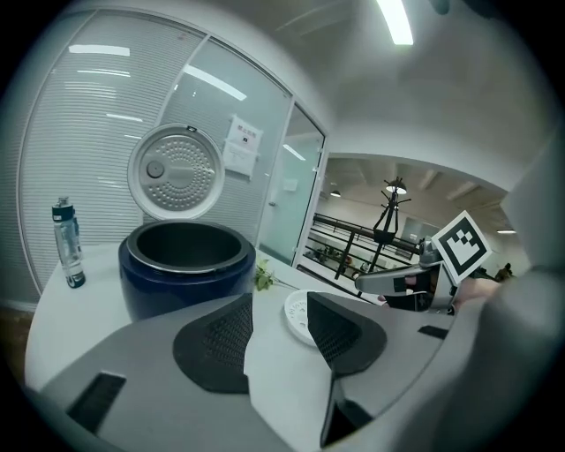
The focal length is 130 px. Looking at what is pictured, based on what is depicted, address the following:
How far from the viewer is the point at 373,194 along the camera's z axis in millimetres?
4098

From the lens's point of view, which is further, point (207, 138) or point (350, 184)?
point (350, 184)

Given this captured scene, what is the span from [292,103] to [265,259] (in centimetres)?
169.9

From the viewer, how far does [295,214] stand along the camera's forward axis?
89.08 inches

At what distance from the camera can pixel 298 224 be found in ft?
7.274

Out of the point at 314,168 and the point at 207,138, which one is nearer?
the point at 207,138

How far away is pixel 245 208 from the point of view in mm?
1298

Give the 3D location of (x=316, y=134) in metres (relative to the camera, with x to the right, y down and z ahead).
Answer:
(0.553, -1.465, 1.817)

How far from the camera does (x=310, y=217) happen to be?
2.132m

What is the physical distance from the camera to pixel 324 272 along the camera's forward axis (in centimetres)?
226.5

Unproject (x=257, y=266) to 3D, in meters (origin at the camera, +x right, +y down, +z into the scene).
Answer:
(-0.092, 0.149, 0.499)

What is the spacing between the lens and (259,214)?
145.1 centimetres

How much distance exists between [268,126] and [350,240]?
185.3 centimetres

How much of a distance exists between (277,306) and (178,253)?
336 mm

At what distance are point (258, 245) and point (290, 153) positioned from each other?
153.3cm

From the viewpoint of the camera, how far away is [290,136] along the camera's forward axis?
1.577 m

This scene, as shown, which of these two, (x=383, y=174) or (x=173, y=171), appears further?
(x=383, y=174)
